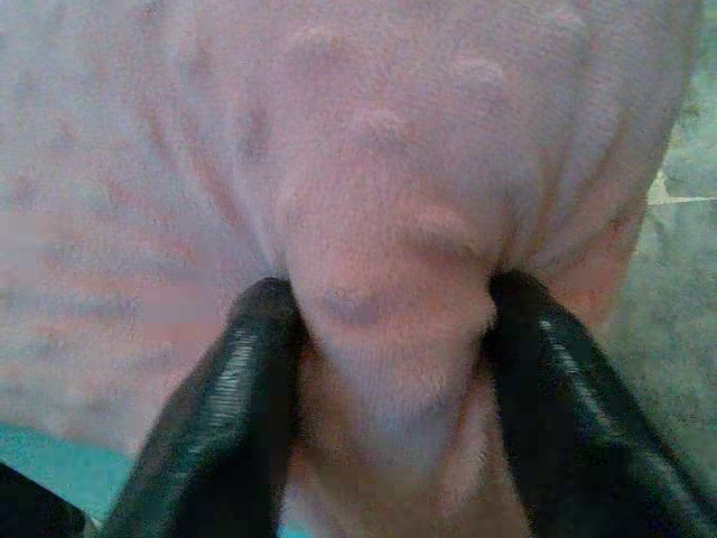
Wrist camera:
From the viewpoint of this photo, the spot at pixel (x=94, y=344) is 10.7cm away.
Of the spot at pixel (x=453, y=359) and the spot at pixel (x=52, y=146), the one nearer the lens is the spot at pixel (x=453, y=359).
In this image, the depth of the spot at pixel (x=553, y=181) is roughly 8.1cm.
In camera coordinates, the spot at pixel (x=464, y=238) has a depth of 7.4cm.
